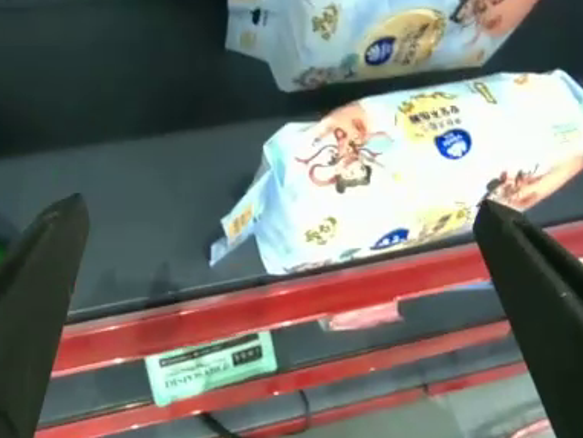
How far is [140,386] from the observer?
2.171 ft

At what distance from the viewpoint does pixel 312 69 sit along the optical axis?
1.328 feet

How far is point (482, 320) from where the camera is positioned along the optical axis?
32.09 inches

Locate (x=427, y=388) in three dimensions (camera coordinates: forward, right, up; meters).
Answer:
(1.170, 0.307, -0.387)

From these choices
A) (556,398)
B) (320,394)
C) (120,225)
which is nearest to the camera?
(556,398)

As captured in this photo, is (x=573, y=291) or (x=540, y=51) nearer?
(x=573, y=291)

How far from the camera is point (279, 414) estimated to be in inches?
41.10

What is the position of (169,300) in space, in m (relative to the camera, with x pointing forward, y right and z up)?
(0.330, -0.083, -0.055)

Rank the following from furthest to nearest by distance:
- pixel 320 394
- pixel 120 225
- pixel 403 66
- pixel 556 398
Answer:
pixel 320 394
pixel 403 66
pixel 120 225
pixel 556 398

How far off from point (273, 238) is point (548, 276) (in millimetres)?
214

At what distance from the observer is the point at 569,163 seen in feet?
1.075

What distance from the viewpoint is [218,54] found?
1.449ft

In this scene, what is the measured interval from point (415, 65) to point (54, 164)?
0.304 m

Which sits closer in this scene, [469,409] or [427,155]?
[427,155]

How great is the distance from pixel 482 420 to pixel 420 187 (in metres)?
1.176

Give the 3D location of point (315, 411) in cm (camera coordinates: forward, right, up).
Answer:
(106.9, 5.0, -41.0)

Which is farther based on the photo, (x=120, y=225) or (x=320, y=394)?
(x=320, y=394)

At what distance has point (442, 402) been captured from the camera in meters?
1.263

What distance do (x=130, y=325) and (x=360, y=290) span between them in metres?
0.166

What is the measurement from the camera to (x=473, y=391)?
1288 millimetres

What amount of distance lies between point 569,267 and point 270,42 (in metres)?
0.358

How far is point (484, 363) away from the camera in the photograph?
1172mm

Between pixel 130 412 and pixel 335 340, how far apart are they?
1.001ft
